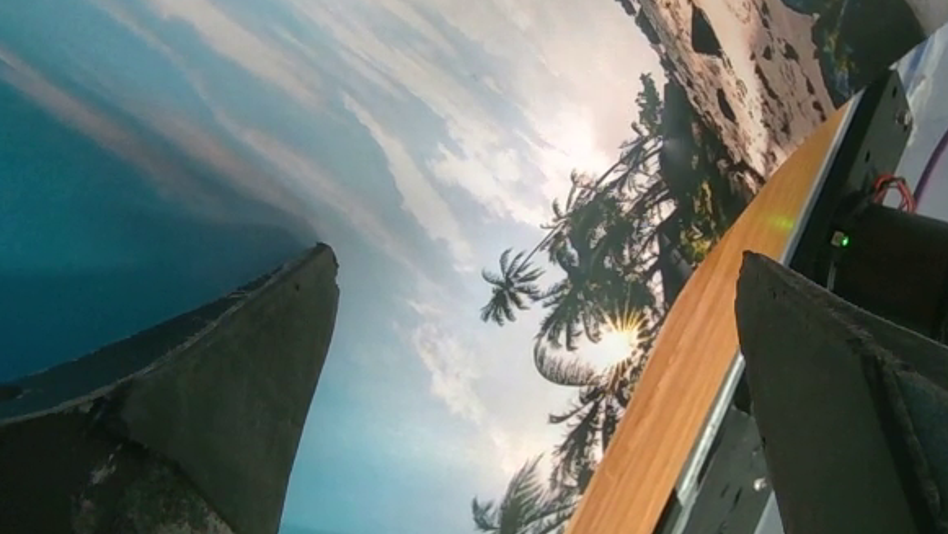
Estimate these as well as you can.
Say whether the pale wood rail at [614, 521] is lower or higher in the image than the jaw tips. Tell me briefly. In the image, the pale wood rail at [614, 521] appears lower than the jaw tips.
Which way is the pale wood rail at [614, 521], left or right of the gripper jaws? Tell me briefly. Looks like right.
